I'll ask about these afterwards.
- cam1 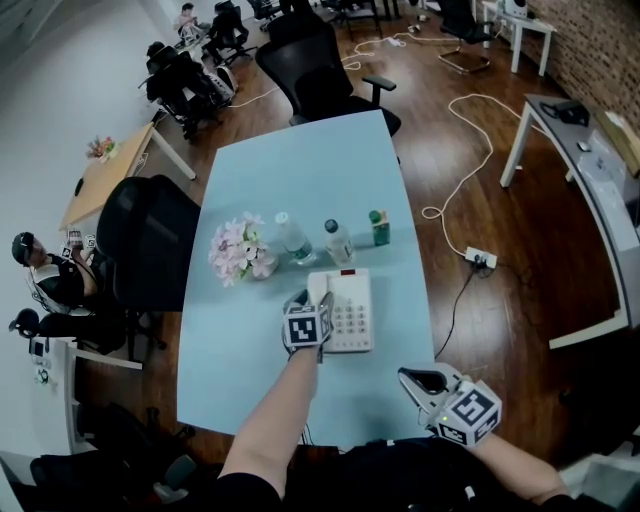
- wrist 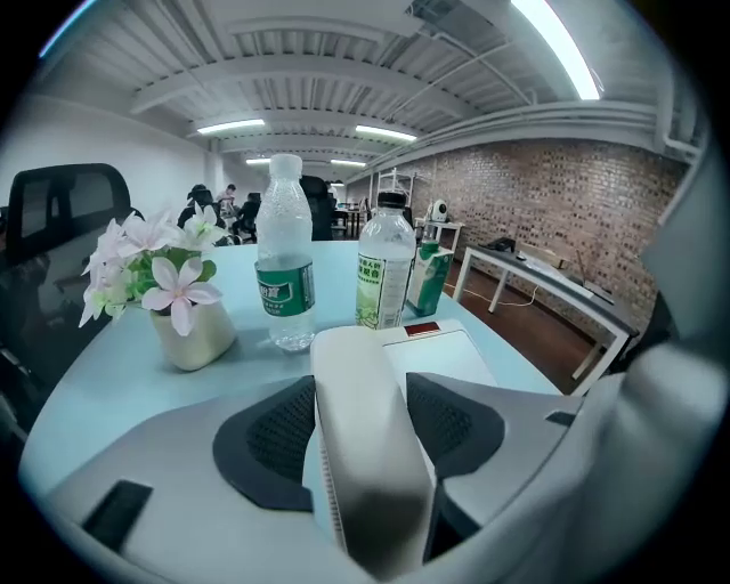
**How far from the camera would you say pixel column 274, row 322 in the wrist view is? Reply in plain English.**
It's about 18.6 centimetres away.

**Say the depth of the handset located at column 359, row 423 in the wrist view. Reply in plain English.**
8.6 centimetres, roughly.

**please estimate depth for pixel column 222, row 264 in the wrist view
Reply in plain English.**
It's roughly 46.9 centimetres from the lens.

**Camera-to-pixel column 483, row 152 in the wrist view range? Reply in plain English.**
It's 196.2 centimetres away.

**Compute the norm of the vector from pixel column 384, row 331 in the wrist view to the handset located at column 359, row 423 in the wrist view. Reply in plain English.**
Somewhere around 8.3 centimetres.

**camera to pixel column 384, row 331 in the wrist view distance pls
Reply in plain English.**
Its depth is about 15.5 centimetres.

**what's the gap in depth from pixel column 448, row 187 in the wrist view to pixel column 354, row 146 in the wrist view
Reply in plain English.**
Looks like 73.5 centimetres.

